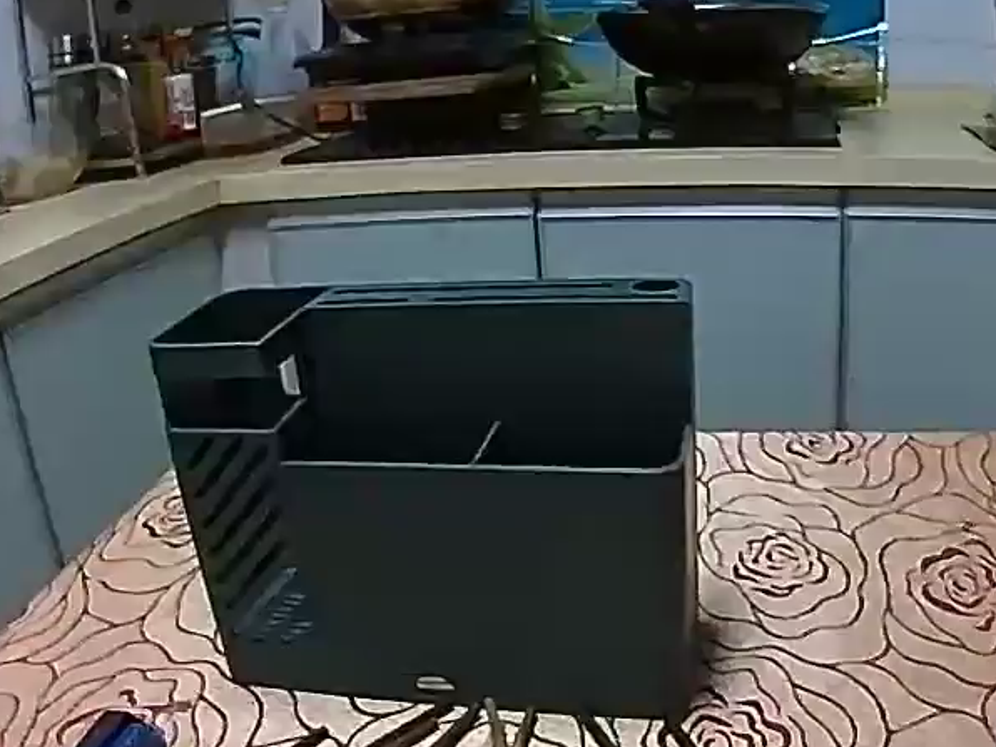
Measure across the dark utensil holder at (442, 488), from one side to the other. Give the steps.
Real size: about 17.1 cm
Opposite edges: (421, 287), (427, 699)
Apparent size = sqrt((427 - 421)^2 + (699 - 287)^2) = 412 px
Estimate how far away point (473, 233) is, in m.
1.240
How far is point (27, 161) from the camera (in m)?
1.284
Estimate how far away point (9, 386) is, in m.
0.917
